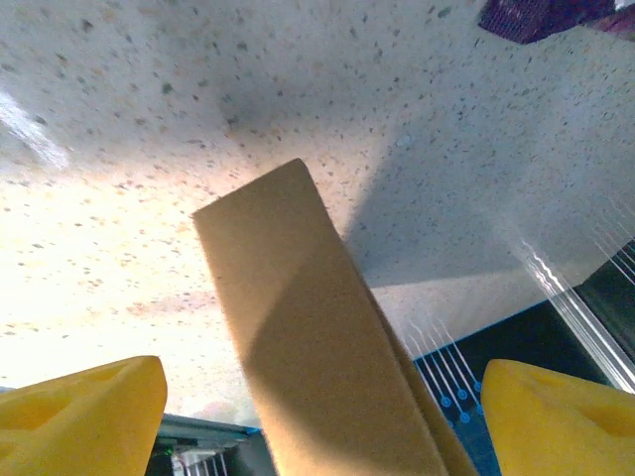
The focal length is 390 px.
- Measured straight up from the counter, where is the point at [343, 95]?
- 0.0 centimetres.
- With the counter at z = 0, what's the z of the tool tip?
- 10.2 centimetres.
